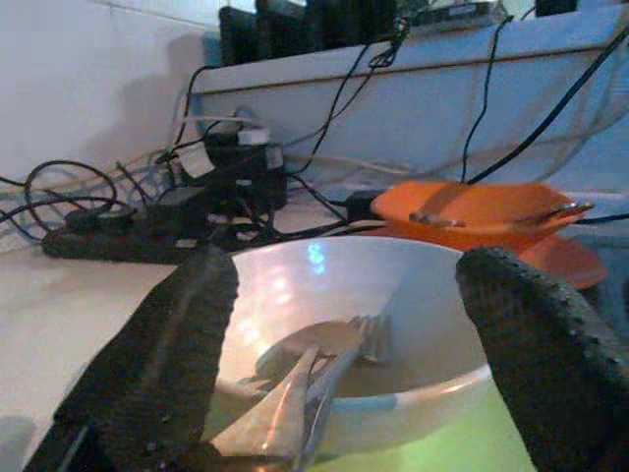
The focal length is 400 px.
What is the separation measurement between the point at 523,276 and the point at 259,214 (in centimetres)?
52.8

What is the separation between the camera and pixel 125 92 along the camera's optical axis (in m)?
0.639

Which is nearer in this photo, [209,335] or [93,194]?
[209,335]

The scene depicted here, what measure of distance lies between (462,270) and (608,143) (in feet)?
1.515

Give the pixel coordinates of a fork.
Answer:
[339,360]

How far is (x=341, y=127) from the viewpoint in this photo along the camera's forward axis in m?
0.603

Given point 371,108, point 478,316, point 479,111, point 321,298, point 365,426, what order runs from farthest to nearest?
point 371,108 > point 479,111 > point 321,298 > point 365,426 > point 478,316

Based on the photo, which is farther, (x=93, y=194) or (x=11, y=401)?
(x=93, y=194)

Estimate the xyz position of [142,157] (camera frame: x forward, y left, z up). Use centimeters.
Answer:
(66.2, 29.2, 13.0)

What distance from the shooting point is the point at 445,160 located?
0.531 metres

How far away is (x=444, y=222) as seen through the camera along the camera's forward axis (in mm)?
313

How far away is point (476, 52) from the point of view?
0.472m

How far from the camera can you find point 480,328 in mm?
92

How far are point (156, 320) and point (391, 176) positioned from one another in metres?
0.534

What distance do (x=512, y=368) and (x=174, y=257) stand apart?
0.413 metres

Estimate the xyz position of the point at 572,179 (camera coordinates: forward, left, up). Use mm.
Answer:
(470, -308, 67)

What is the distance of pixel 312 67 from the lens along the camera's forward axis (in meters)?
0.590

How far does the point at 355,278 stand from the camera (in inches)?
10.12
